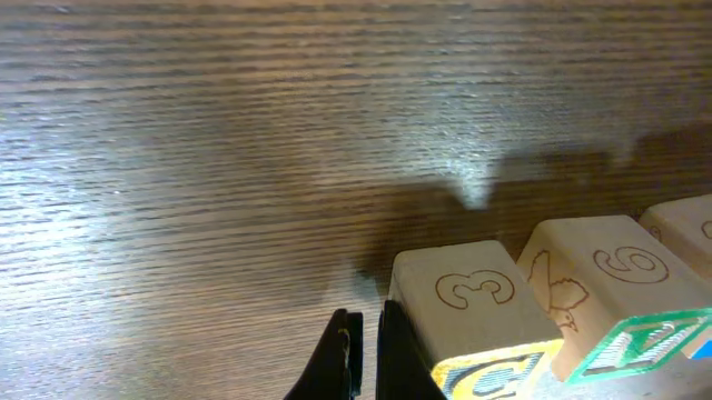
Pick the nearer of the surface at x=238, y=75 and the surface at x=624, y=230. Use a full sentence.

Measured from the camera, the closer of the surface at x=238, y=75 and the surface at x=624, y=230 is the surface at x=238, y=75.

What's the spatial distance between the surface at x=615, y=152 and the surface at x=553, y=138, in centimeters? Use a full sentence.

The distance from the surface at x=615, y=152 to the surface at x=553, y=138 is 2.0 cm.

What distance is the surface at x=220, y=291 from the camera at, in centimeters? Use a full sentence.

From where the picture was taken, the surface at x=220, y=291 is about 9.1 cm away.

